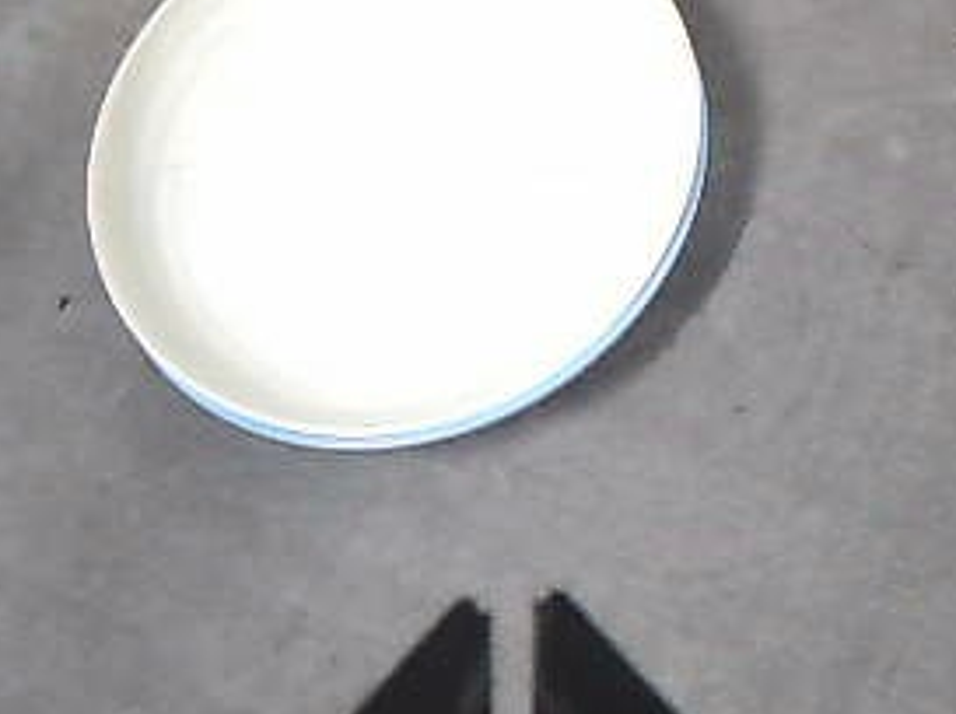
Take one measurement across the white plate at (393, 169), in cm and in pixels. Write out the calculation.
True size: about 20.1 cm
Edges: (114, 303), (677, 21)
Apparent size = sqrt((677 - 114)^2 + (303 - 21)^2) = 630 px
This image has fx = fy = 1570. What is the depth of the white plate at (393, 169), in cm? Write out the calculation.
Depth = focal length * true size / apparent size = 1570 * 20.1 / 630 = 50.1 cm
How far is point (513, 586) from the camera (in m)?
0.452
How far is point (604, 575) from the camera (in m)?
0.447
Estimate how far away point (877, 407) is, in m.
0.450
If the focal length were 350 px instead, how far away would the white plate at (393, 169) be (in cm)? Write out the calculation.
Depth = focal length * true size / apparent size = 350 * 20.1 / 630 = 11.2 cm
